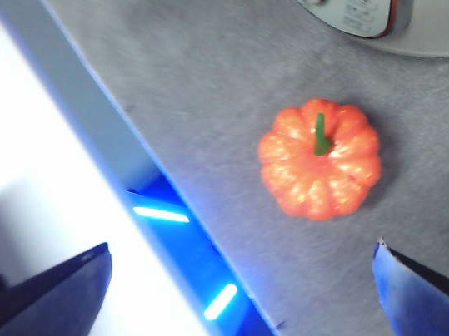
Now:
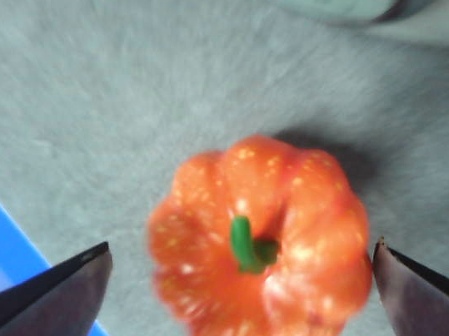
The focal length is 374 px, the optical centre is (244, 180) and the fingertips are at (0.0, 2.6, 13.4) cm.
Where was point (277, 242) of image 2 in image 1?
[332, 140]
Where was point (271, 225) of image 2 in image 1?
[329, 131]
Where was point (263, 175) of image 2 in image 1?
[325, 109]
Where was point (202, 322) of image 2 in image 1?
[288, 180]
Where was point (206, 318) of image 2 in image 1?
[291, 178]
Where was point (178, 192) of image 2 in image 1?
[278, 123]
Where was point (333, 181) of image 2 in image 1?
[357, 115]
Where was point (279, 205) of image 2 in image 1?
[333, 123]
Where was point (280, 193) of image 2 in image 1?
[333, 118]
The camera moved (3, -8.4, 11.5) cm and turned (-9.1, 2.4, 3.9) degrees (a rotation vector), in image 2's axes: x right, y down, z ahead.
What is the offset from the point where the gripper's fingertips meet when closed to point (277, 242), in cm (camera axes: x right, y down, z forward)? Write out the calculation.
Match in image 1: (332, 140)
Lens distortion: small
Corrected for the turn = (332, 140) rotated by (9.1, -2.4, -3.9) degrees = (313, 73)
Disparity in y = 73 - 242 = -169 px
Pixels from centre = 73 - 180 = -107 px
Depth = (focal length * move down - pixels from centre * move ahead) / disparity = (374 * (-8.4) - (-107) * 11.5) / (-169) = (-3141.6 - (-1230.5)) / (-169) = -1911.1 / (-169) = 11.3 cm
Right of the camera = (x - centre x) * depth / focal length = (277 - 244) * 11.3 / 374 = 1.0 cm
Down from the camera = (y - centre y) * depth / focal length = (242 - 180) * 11.3 / 374 = 1.9 cm
From the fingertips = (right, down, depth) - fingertips = (1.0, 1.9, 11.3) - (0.0, 2.6, 13.4) = (1.0, -0.7, -2.1) cm
If I closed now, would that point be between the fingertips? maybe
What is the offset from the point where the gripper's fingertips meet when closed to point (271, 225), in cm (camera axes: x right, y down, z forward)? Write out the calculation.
Match in image 1: (329, 131)
Lens distortion: small
Corrected for the turn = (329, 131) rotated by (9.1, -2.4, -3.9) degrees = (310, 64)
Disparity in y = 64 - 225 = -161 px
Pixels from centre = 64 - 180 = -116 px
Depth = (focal length * move down - pixels from centre * move ahead) / disparity = (374 * (-8.4) - (-116) * 11.5) / (-161) = (-3141.6 - (-1334)) / (-161) = -1807.6 / (-161) = 11.2 cm
Right of the camera = (x - centre x) * depth / focal length = (271 - 244) * 11.2 / 374 = 0.8 cm
Down from the camera = (y - centre y) * depth / focal length = (225 - 180) * 11.2 / 374 = 1.3 cm
From the fingertips = (right, down, depth) - fingertips = (0.8, 1.3, 11.2) - (0.0, 2.6, 13.4) = (0.8, -1.3, -2.2) cm
If I closed now, would that point be between the fingertips? no
